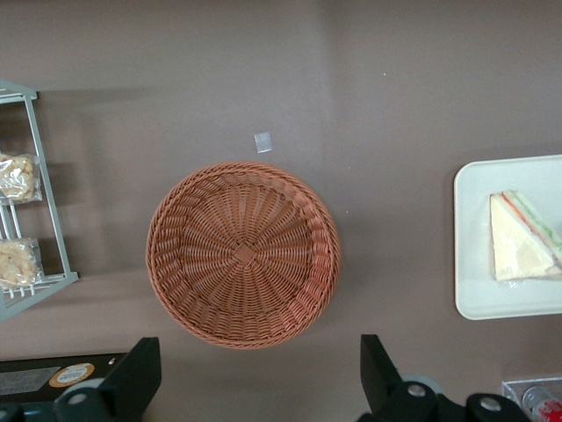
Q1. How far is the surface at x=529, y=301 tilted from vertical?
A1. 89 deg

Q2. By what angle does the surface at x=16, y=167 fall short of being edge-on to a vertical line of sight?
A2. 82 deg

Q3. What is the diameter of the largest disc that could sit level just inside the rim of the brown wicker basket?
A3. 0.27 m

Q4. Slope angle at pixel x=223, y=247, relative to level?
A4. 0 deg

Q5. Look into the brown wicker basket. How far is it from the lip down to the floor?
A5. 0.05 m

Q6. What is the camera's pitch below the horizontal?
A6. 82 deg

